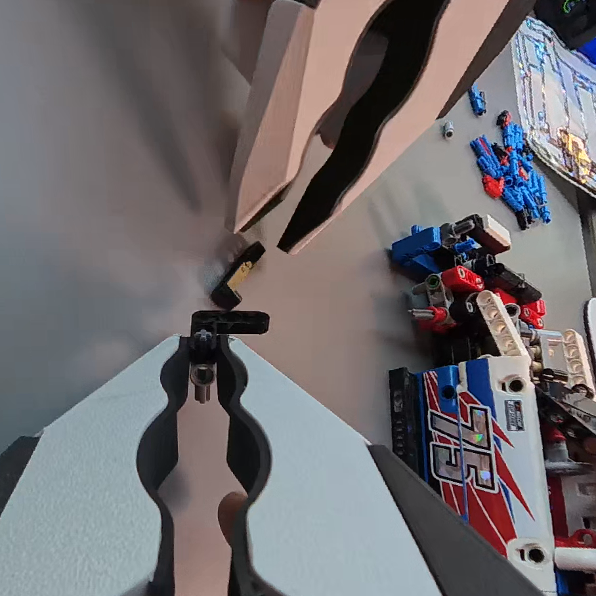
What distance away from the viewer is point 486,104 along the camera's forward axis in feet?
1.359

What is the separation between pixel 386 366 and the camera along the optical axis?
0.244 metres

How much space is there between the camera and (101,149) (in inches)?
6.51

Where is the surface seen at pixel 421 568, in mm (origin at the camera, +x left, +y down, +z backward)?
(-17, 38, -71)

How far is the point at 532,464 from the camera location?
20.9 centimetres

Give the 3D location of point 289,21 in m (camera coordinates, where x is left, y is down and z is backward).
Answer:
(0.004, -0.069, -0.153)

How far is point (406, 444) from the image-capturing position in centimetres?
22.7

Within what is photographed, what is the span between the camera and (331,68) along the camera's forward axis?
163 mm

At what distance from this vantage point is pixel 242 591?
67 millimetres

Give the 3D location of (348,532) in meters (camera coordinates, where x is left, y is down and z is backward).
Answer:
(-0.007, 0.035, -0.075)

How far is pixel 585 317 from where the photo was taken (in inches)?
18.27

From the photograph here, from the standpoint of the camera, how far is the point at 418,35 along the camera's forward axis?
0.185 m
